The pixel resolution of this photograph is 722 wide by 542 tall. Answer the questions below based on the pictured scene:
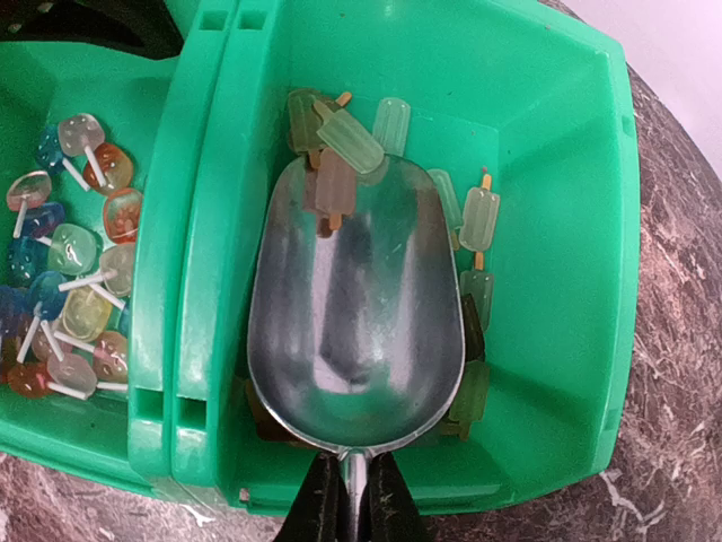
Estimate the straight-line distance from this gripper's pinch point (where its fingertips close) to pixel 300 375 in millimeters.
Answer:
29

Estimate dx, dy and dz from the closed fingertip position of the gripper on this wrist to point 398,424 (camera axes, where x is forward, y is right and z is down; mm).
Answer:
(3, 12, -12)

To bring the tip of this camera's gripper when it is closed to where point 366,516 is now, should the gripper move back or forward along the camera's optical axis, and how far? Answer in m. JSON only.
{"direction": "back", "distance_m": 0.021}

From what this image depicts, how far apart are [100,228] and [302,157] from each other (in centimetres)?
8.9

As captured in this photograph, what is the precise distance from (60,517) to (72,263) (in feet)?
0.387

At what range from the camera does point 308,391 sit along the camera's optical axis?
10.2cm

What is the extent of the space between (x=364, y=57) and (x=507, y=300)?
0.361ft

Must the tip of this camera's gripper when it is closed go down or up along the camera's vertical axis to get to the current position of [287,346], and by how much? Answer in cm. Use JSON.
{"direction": "up", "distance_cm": 3.1}

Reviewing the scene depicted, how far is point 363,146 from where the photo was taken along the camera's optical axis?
0.146 meters

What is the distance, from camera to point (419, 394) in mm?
102

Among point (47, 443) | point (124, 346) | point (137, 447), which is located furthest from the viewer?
point (124, 346)

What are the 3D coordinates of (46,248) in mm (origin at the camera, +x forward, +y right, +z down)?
(128, -128, -10)

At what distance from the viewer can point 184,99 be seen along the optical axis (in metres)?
0.075

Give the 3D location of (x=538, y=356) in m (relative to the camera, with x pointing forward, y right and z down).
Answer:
(0.125, 0.067, 0.030)

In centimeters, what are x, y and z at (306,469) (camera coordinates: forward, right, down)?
(11.9, -1.5, 6.7)

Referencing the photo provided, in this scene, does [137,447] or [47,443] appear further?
[47,443]

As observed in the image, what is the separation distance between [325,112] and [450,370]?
10.6 cm

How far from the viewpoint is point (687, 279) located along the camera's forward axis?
227mm

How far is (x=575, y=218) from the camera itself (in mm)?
112

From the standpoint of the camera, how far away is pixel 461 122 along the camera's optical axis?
162 mm

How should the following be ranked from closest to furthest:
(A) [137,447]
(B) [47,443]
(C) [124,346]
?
(A) [137,447]
(B) [47,443]
(C) [124,346]

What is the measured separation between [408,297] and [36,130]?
17.8 centimetres

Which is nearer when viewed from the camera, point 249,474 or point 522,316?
point 249,474

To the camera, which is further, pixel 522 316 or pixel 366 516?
pixel 522 316

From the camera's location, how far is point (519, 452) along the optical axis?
124 mm

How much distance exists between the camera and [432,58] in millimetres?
122

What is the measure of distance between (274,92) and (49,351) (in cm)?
13.3
